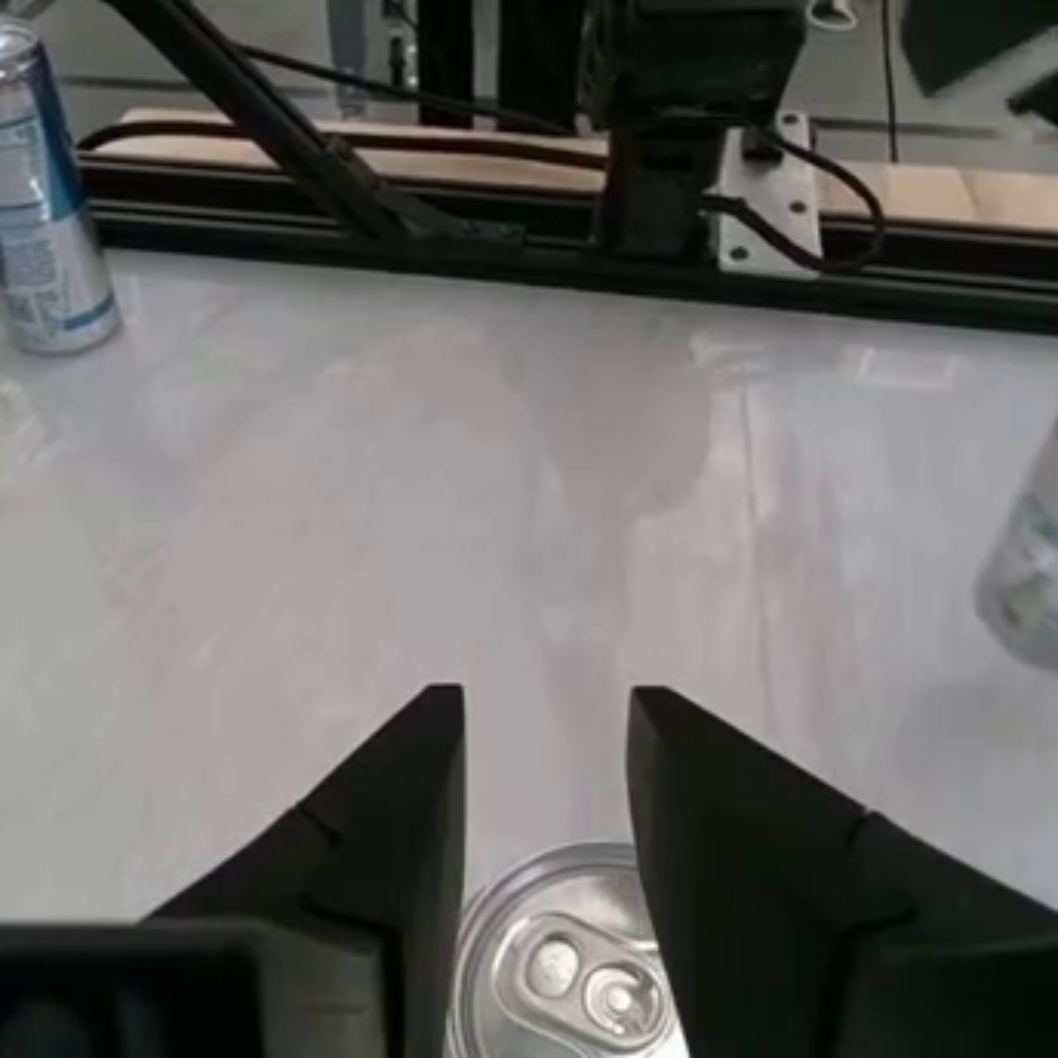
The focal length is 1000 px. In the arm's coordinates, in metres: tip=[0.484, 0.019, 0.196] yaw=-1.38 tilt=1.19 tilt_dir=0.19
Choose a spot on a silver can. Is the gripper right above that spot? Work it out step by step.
Silver can: at (573, 982)
Spot straight below the gripper: (526, 996)
Offset right in the image: about 0.007 m
Offset up in the image: about 0.002 m
Image right, in the arm's axes = (cos(yaw), sin(yaw)) = (cos(-1.38), sin(-1.38)) = (0.190, -0.982)
Image up, in the arm's axes = (-sin(yaw), cos(yaw)) = (0.982, 0.190)
Move = offset right * image right + offset up * image up = 0.007 * (0.190, -0.982) + 0.002 * (0.982, 0.190) = (0.003, -0.006) m
Goal = tip + move = (0.484, 0.019) + (0.003, -0.006) = (0.487, 0.013) m
Distance to move = sqrt(0.003^2 + (-0.006)^2) = 0.007 m
Lined up (within 0.02 m)? 0.007 < 0.02, so yes
